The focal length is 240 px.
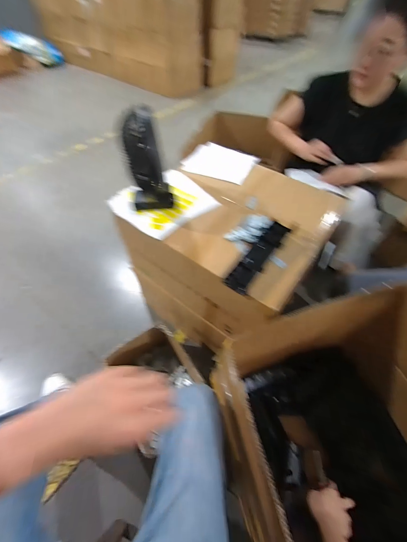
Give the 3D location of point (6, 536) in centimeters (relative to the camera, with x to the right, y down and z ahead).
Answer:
(-29.3, 39.5, 35.1)

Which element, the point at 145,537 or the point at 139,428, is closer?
the point at 139,428

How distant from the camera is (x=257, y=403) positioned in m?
0.82

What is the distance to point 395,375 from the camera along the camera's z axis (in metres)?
0.73

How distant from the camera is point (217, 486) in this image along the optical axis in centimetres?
39.5

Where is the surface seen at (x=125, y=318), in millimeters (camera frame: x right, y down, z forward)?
(-523, 319, 1583)

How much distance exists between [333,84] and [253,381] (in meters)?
1.13

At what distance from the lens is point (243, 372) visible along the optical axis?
823mm

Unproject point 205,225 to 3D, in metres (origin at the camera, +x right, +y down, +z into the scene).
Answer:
(0.005, -0.131, 0.677)

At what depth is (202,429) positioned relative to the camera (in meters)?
0.44

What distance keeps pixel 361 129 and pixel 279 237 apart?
2.210ft

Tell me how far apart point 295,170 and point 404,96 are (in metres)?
0.40

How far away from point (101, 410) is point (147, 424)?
1.90 inches

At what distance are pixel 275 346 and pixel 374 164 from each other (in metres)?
0.82

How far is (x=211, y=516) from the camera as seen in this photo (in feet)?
1.21

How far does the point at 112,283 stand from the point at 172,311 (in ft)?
2.54

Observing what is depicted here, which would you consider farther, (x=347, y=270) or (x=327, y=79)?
(x=347, y=270)

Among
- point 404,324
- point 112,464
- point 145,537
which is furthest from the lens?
point 112,464

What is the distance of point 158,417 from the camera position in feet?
0.80

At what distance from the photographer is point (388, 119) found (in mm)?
859

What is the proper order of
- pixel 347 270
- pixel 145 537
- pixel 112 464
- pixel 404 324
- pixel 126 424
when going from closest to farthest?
pixel 126 424, pixel 145 537, pixel 404 324, pixel 112 464, pixel 347 270

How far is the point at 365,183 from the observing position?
1.10 metres

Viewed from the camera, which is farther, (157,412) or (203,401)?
(203,401)
